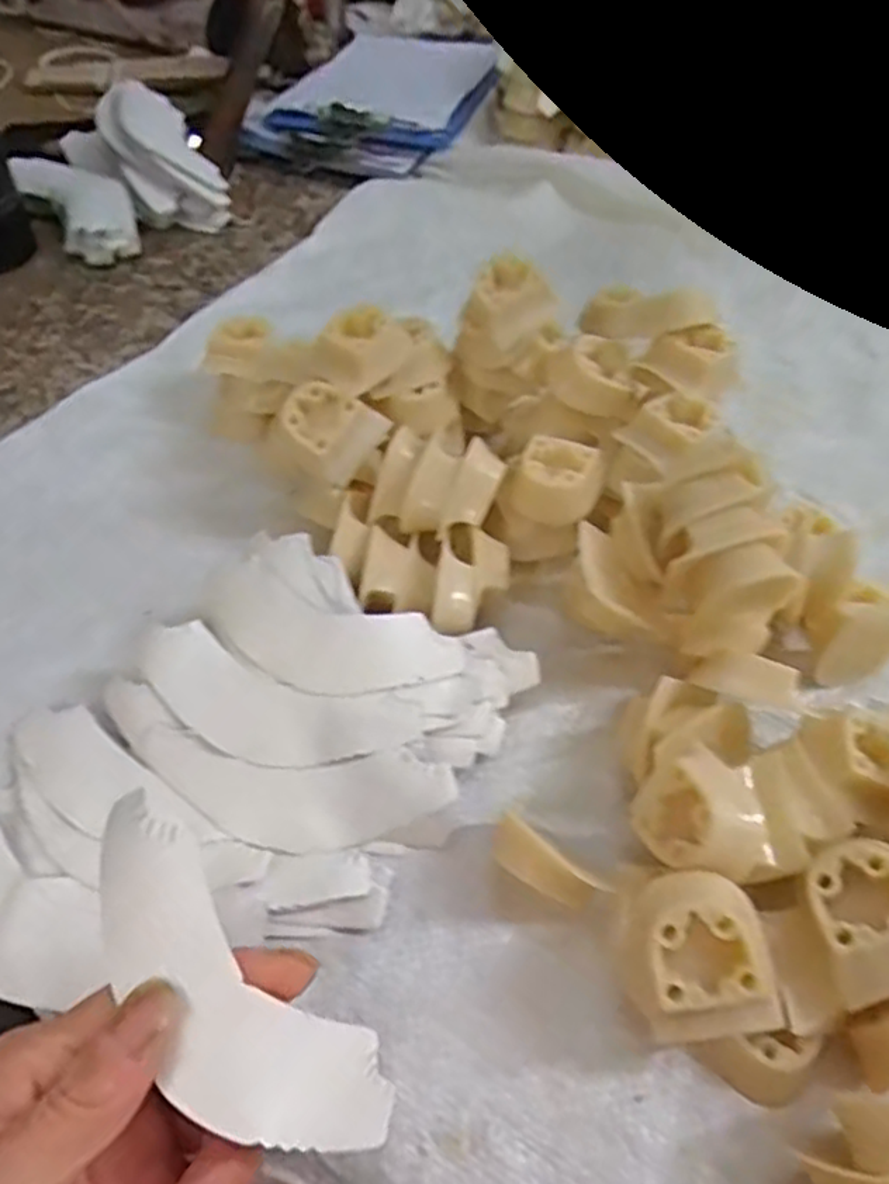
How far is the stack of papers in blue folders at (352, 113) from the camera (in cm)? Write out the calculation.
Endpoints: (250, 104), (469, 122)
Physical span ≈ 18.1 cm
Apparent span = sqrt((469 - 250)^2 + (122 - 104)^2) = 220 px
Focal length ≈ 810 px
Distance = focal length * physical span / apparent span = 810 * 18.1 / 220 = 66.6 cm
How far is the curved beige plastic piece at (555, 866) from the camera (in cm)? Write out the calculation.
Endpoints: (503, 815), (607, 893)
Physical span ≈ 4.8 cm
Apparent span = sqrt((607 - 503)^2 + (893 - 815)^2) = 130 px
Distance = focal length * physical span / apparent span = 810 * 4.8 / 130 = 29.9 cm
